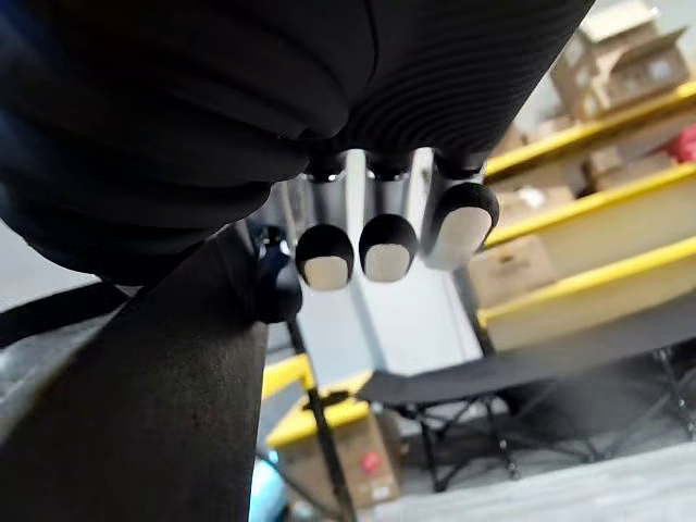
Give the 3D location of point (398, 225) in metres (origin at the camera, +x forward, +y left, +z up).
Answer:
(0.116, -0.021, 0.018)

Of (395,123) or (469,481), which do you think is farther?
(469,481)

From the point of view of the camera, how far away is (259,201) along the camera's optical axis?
7.5 cm

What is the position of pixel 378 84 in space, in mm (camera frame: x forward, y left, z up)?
(66, -8, 39)

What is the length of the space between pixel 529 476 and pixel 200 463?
149.7cm

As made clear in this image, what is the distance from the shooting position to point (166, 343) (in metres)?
0.07

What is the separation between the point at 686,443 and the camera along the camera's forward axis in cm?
105.0

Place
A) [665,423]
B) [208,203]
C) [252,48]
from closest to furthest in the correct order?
1. [252,48]
2. [208,203]
3. [665,423]

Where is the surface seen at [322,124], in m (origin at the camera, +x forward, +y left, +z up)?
(0.064, 0.003, 0.029)

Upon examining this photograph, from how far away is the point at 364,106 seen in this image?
0.07 meters

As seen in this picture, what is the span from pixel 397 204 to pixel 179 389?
0.09 m

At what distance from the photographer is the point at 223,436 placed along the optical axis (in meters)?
0.08

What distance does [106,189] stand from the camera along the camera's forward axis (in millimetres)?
55

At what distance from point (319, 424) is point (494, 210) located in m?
0.99

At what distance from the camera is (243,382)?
9.6cm

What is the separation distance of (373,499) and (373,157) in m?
1.56

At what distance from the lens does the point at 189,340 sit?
0.250ft

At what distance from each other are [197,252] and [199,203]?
2.5 cm

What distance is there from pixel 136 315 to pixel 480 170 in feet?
0.33

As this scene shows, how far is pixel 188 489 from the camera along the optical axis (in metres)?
0.07

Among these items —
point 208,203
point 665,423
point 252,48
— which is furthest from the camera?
point 665,423

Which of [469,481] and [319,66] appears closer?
[319,66]
